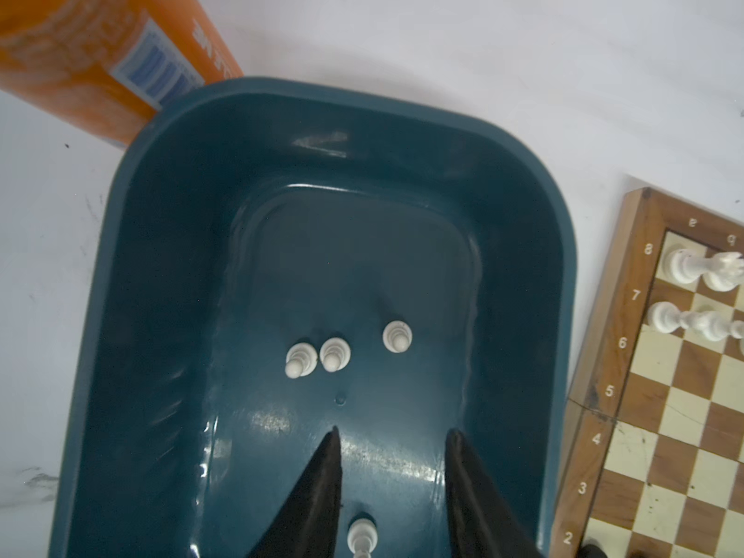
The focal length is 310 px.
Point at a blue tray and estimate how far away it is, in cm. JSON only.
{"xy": [310, 214], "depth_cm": 16.9}
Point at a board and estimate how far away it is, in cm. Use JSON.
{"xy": [704, 448], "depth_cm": 17.3}
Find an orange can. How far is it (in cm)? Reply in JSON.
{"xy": [99, 61], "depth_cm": 8.4}
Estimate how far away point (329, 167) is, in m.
0.160
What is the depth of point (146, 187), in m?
0.110
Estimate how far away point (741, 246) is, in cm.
17.9
